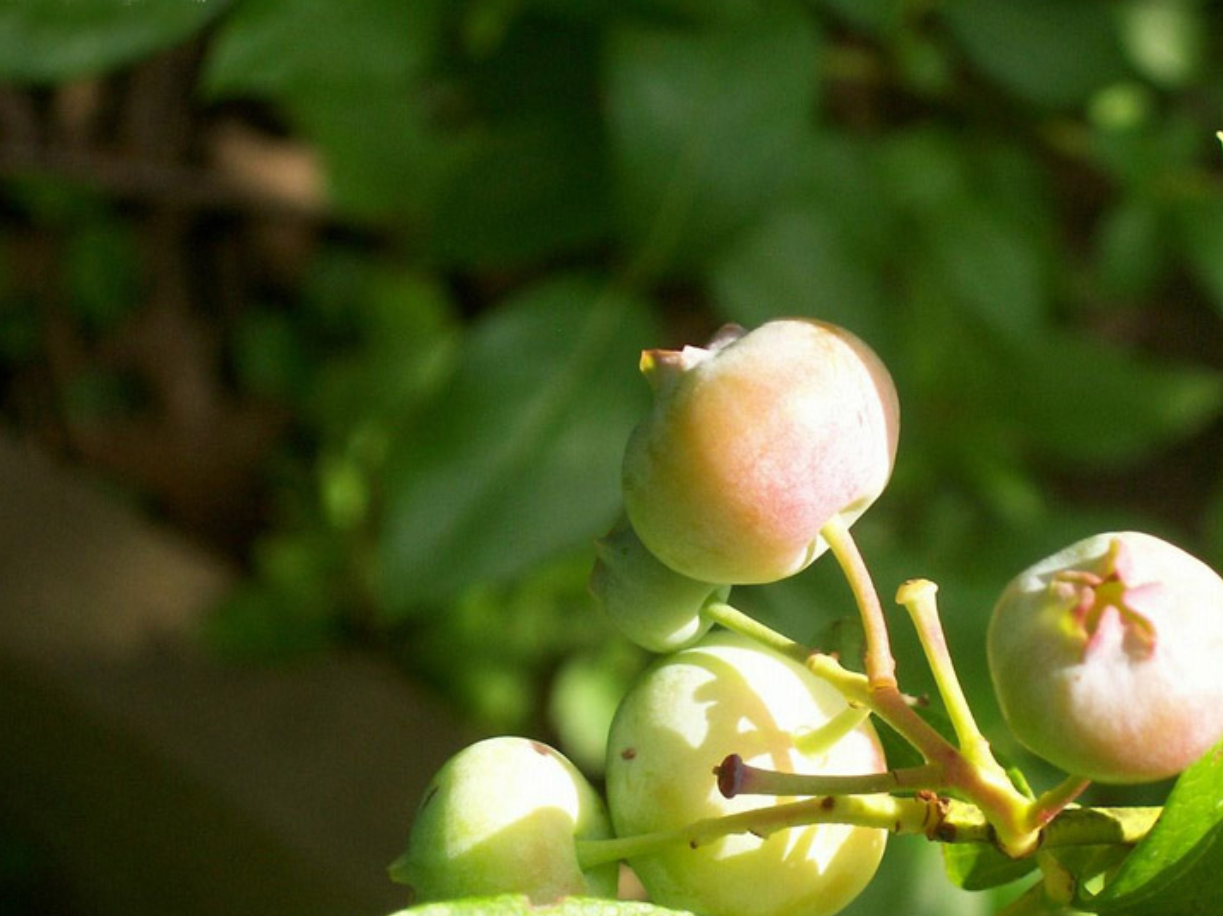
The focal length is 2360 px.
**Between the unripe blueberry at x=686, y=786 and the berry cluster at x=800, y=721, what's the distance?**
0.007 m.

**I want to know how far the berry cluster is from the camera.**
0.113 m.

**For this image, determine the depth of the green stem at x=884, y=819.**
0.106 m.

